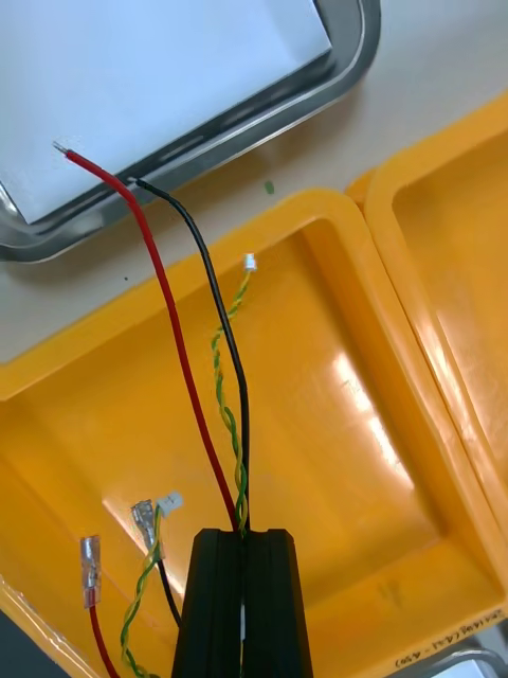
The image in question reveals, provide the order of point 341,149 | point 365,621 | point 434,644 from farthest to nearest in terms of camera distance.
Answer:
point 365,621
point 434,644
point 341,149

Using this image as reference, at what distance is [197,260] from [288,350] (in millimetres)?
115

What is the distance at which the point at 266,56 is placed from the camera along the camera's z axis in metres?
0.244

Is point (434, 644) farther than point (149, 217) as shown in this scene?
Yes

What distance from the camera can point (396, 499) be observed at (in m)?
0.348

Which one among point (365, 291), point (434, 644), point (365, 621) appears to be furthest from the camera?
point (365, 621)

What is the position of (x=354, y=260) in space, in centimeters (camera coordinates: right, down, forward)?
(5.7, -4.1, 21.8)

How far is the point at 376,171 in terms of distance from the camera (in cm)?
20.9

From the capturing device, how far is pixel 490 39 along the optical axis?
25.5 centimetres

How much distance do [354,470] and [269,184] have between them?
22.7cm

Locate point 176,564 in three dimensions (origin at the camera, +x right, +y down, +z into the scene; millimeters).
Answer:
(-57, 187, 344)

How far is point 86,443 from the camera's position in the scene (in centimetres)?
30.4

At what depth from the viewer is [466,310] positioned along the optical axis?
303 mm

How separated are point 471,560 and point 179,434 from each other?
260 millimetres

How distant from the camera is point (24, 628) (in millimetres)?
263

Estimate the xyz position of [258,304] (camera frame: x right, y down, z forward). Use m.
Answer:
(0.009, -0.023, 0.288)

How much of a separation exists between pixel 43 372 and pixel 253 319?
13.6cm

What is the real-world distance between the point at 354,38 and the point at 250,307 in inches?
6.46

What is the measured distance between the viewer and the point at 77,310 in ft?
0.916

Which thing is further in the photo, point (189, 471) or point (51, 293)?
point (189, 471)

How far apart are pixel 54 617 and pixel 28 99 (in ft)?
1.074

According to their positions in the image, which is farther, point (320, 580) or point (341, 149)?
point (320, 580)

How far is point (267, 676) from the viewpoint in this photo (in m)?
0.069
